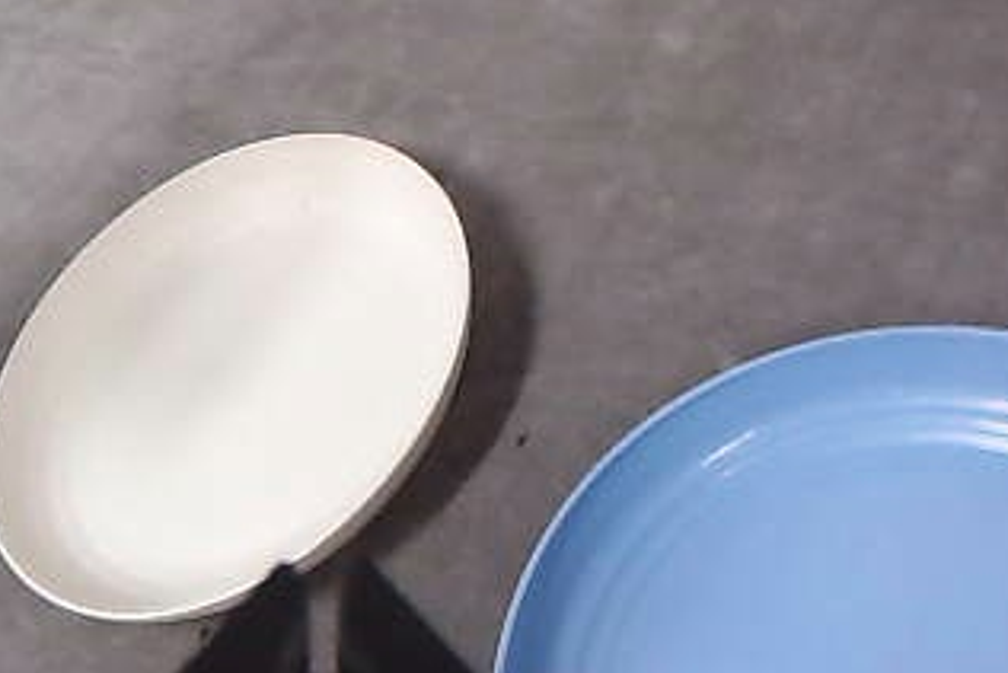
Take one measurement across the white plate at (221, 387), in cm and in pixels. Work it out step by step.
True size ~ 19.5 cm
Edges: (26, 581), (430, 177)
Size in pixels = sqrt((430 - 26)**2 + (581 - 177)**2) = 571 px
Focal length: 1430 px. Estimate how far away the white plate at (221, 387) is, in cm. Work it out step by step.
Distance = focal length * true size / size in pixels = 1430 * 19.5 / 571 = 48.8 cm
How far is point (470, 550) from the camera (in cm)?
43.7
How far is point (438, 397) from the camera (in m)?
0.447
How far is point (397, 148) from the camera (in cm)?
56.4
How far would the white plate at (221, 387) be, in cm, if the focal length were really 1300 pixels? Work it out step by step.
Distance = focal length * true size / size in pixels = 1300 * 19.5 / 571 = 44.4 cm
